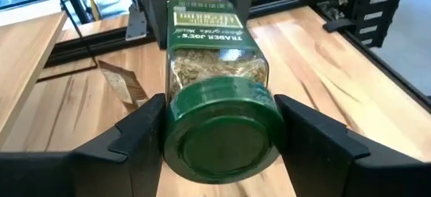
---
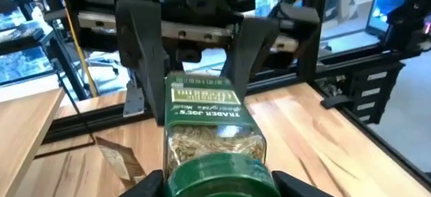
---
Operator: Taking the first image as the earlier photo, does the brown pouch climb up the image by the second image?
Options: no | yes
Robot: no
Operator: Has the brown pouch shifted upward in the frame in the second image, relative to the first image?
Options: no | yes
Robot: no
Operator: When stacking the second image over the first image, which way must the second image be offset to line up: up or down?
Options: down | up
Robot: up
